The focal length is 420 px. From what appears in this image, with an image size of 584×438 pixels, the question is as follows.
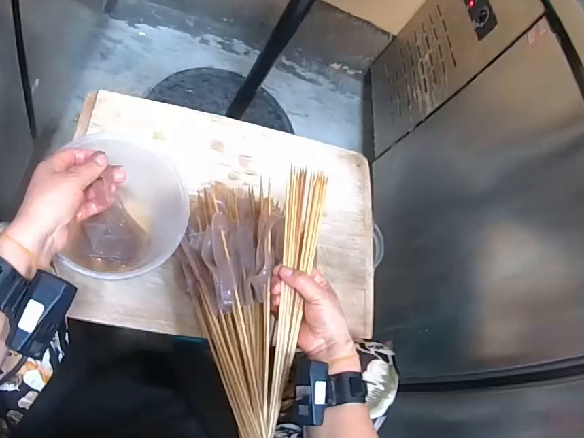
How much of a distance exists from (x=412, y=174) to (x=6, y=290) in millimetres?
898

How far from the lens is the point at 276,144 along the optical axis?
27.04 inches

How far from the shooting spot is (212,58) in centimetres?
115.9

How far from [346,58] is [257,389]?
45.16 inches

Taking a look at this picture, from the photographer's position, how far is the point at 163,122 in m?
0.592

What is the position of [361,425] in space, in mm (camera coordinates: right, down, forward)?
(83, 223, 414)

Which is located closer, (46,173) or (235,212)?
(46,173)

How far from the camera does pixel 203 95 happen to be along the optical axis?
1026mm

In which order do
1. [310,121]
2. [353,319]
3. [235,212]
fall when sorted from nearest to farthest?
[235,212] < [353,319] < [310,121]

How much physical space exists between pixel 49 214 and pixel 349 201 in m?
0.498

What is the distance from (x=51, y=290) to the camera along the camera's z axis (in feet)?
0.900

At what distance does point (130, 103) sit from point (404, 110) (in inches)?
29.01

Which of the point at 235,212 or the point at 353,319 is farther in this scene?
the point at 353,319

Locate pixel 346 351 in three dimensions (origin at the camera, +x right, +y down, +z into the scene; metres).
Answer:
(0.066, 0.149, 0.458)

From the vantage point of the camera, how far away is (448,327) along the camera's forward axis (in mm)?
706

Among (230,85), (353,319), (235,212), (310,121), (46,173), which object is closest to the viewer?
(46,173)

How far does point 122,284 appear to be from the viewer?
50.0 cm

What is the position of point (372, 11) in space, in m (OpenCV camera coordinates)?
(0.255, -0.593, 1.100)

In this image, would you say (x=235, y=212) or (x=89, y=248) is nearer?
(x=89, y=248)

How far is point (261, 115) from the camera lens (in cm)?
111.3

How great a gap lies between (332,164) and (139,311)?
398 mm

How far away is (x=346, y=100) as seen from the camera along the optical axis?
1.371m

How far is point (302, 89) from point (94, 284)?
98.8 cm
